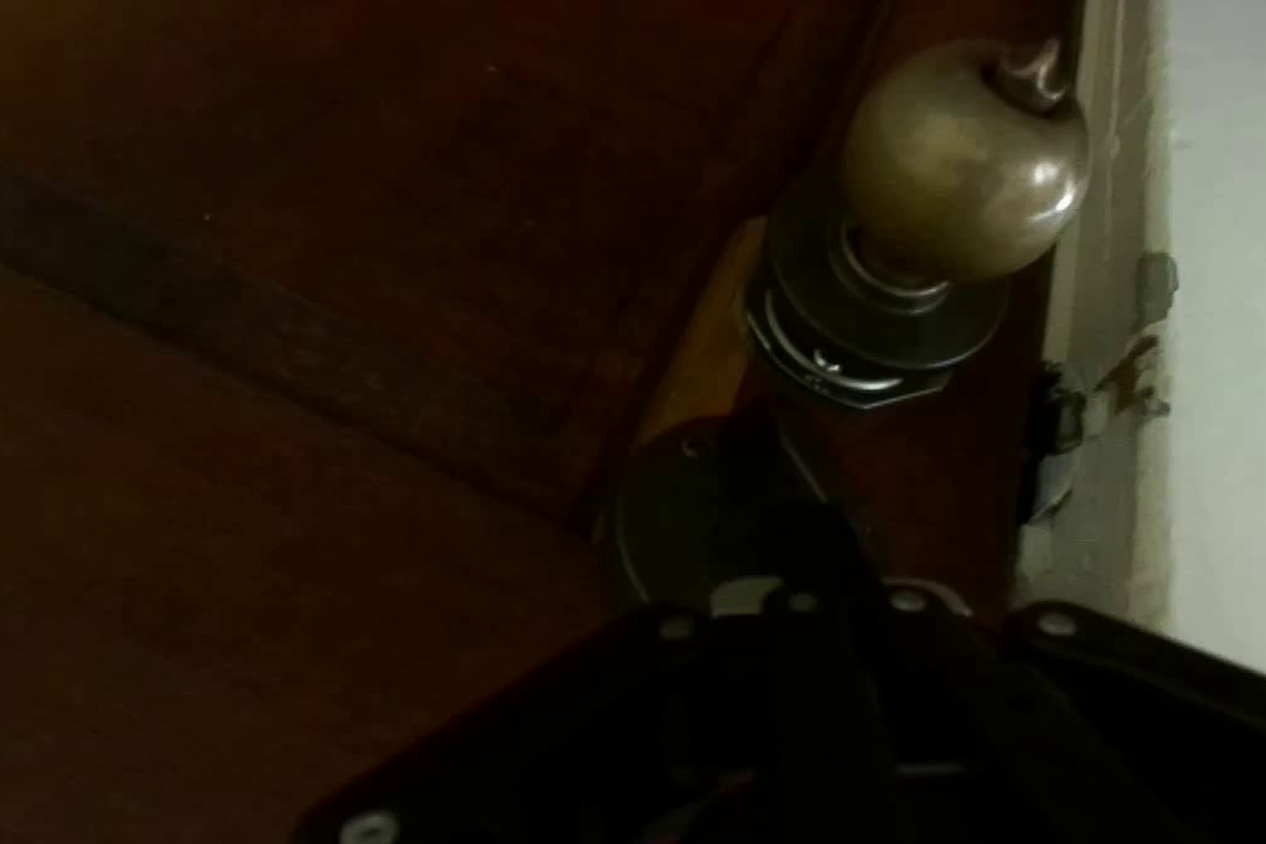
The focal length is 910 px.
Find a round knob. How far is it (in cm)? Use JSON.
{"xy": [966, 156], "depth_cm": 18.6}
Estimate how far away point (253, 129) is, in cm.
25.5
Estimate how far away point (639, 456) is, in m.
0.201
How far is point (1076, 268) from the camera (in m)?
0.290
